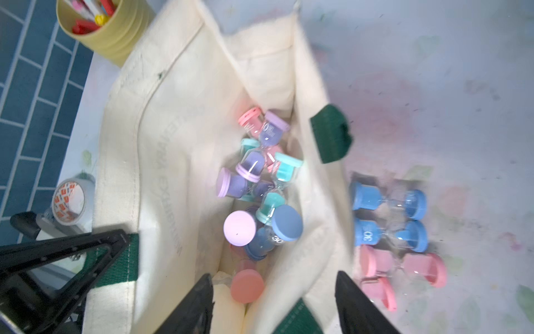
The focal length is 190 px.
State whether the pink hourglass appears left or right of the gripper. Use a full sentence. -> To grasp the pink hourglass, the jaws have to slide left.
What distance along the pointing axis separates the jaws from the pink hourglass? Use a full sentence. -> The forward distance from the fingertips along the gripper's pointing direction to the pink hourglass is 0.097 meters.
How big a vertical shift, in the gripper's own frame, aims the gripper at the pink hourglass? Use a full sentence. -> In the eye-in-hand camera, the up/down gap between the gripper's aim and the pink hourglass is 0.150 meters down.
